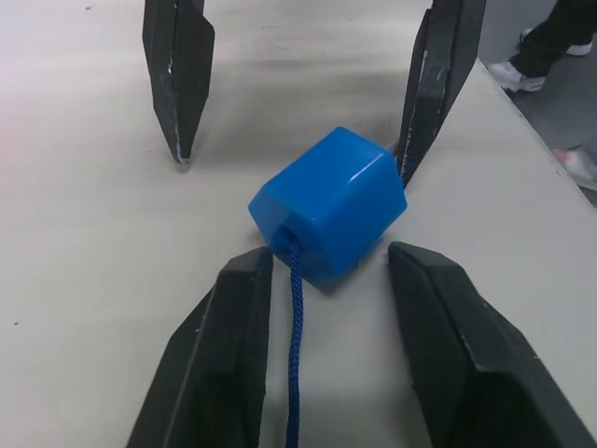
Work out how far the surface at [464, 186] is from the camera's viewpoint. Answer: 11.9 cm
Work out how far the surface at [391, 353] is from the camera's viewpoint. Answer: 8.7 cm
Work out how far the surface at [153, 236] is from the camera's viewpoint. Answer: 11.0 cm
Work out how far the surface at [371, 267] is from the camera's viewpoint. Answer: 10.2 cm
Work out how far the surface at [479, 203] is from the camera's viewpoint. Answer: 11.5 cm
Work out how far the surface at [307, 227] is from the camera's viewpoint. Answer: 8.1 cm
